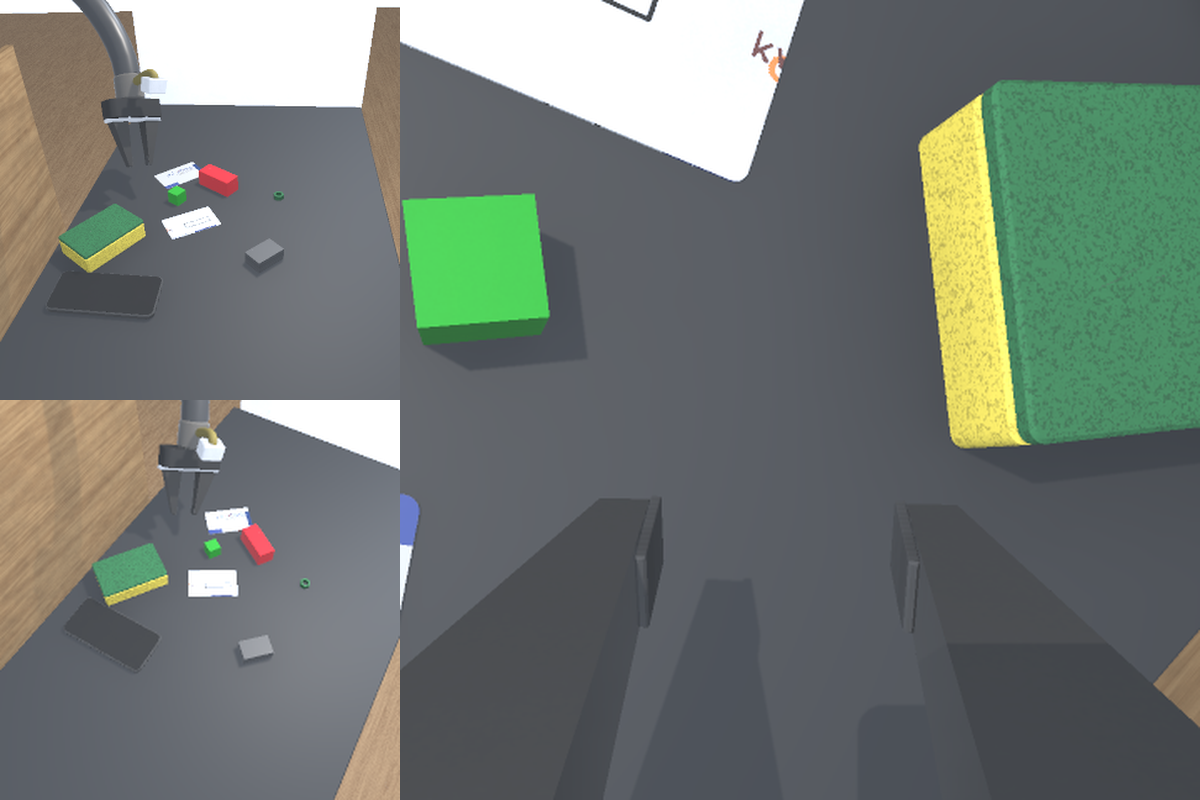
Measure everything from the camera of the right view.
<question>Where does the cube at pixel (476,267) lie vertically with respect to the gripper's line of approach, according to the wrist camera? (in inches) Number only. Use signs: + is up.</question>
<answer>0.9</answer>
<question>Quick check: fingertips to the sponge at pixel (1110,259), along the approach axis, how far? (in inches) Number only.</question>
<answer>3.1</answer>
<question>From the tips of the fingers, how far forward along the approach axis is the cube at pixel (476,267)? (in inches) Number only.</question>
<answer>1.9</answer>
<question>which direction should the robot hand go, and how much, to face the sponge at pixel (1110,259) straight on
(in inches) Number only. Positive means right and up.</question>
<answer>(2.6, 0.7)</answer>
